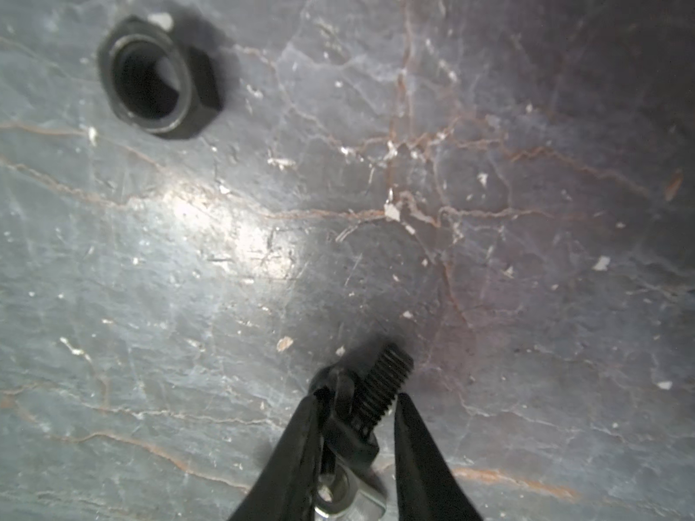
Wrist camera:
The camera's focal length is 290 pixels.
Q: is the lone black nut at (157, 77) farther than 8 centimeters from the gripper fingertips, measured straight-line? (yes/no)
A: Yes.
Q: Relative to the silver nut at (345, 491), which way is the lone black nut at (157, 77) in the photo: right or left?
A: Left.
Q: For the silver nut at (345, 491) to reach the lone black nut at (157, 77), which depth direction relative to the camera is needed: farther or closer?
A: Closer.
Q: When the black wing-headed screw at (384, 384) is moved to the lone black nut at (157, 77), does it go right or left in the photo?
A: Left.
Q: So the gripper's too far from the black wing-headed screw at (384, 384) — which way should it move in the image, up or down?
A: Up.
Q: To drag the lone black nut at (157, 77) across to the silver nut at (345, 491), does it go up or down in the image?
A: Down.
